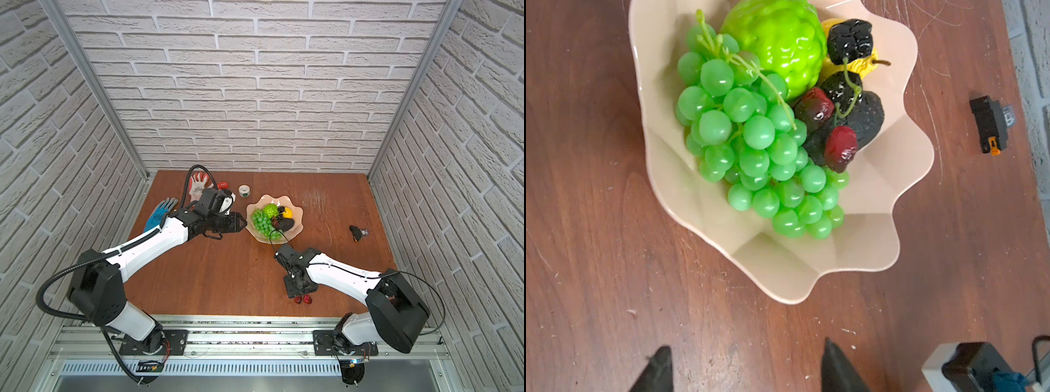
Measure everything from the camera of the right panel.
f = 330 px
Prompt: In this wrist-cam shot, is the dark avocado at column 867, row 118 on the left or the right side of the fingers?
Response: The dark avocado at column 867, row 118? right.

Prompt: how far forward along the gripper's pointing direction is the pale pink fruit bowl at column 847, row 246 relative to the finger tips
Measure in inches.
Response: Around 5.5 inches forward.

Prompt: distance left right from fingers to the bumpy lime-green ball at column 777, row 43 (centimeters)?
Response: About 1.9 centimeters right, I think.

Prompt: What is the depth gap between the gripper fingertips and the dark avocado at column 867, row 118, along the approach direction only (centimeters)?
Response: Close to 18.6 centimeters.

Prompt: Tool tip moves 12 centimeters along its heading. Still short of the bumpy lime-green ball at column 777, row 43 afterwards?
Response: Yep.

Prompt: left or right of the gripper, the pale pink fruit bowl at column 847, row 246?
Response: Right.

